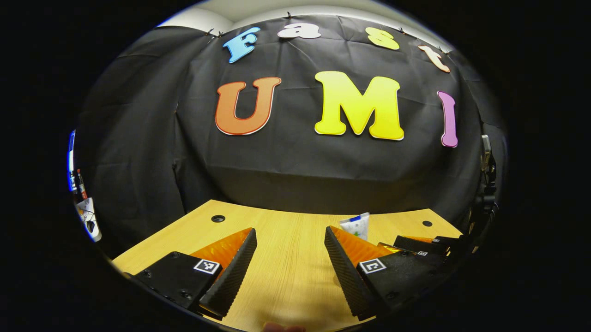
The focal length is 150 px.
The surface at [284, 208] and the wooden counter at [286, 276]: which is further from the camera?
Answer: the surface at [284, 208]
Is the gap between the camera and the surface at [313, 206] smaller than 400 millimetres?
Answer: no
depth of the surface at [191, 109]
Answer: 490 millimetres
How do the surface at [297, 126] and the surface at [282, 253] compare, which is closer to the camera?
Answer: the surface at [282, 253]
